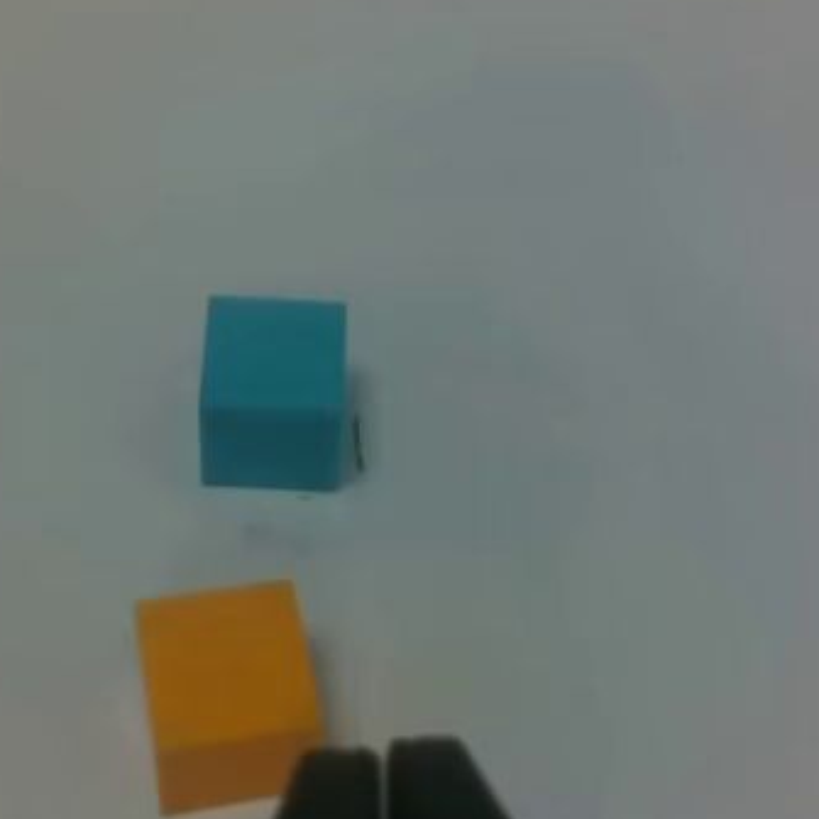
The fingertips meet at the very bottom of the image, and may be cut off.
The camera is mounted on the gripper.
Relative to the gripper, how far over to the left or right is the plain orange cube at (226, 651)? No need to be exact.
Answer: 19 mm to the left.
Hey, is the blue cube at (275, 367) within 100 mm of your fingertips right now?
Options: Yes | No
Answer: No
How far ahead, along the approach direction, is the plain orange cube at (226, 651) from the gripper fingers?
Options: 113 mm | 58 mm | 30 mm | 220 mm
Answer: 220 mm
